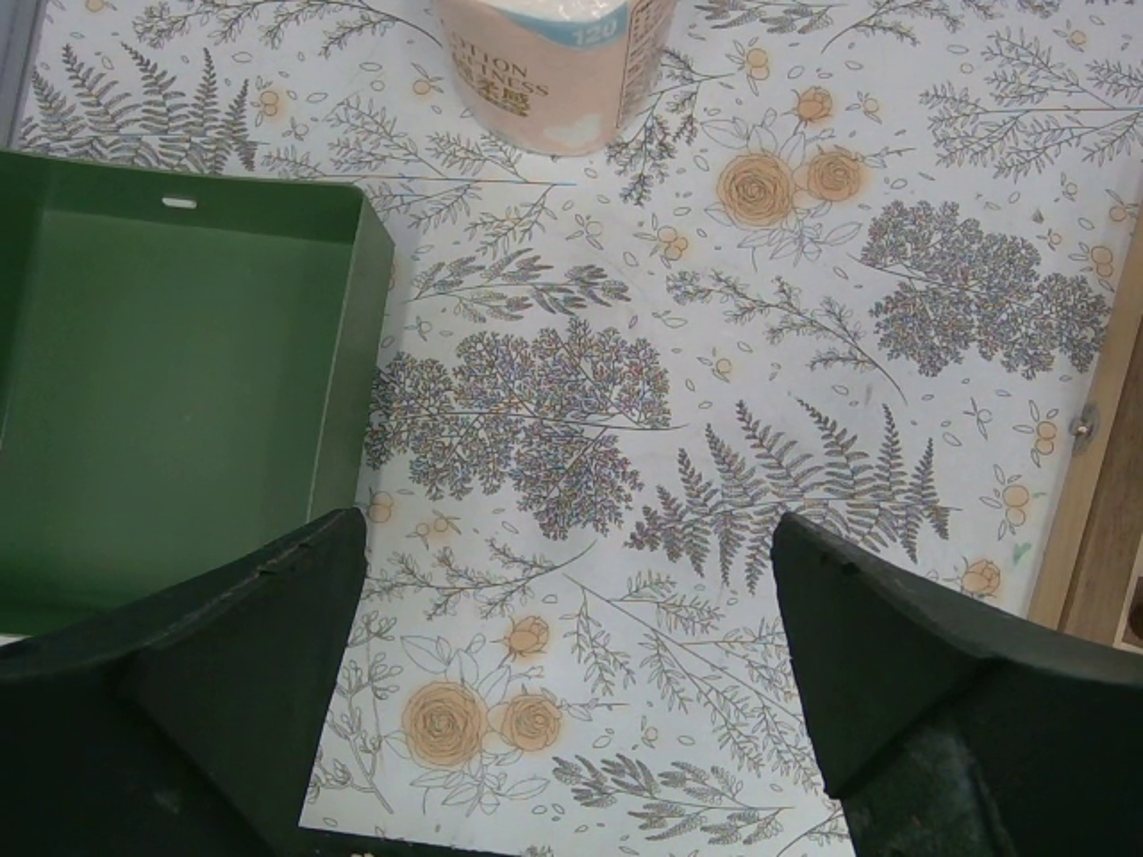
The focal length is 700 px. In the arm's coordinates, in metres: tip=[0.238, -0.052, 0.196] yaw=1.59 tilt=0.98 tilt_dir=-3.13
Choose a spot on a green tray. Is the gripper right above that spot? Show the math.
Green tray: pixel (191, 316)
Spot straight below the gripper: (564, 521)
Offset right in the image: about -0.184 m
Offset up in the image: about 0.098 m
Image right, in the arm's axes = (cos(yaw), sin(yaw)) = (cos(1.59), sin(1.59)) = (-0.019, 1.000)
Image up, in the arm's axes = (-sin(yaw), cos(yaw)) = (-1.000, -0.019)
Move = offset right * image right + offset up * image up = -0.184 * (-0.019, 1.000) + 0.098 * (-1.000, -0.019) = (-0.095, -0.186) m
Goal = tip + move = (0.238, -0.052) + (-0.095, -0.186) = (0.143, -0.238) m
Length of the move = sqrt((-0.095)^2 + (-0.186)^2) = 0.209 m
Lined up (within 0.02 m)? 0.209 >= 0.02, so no
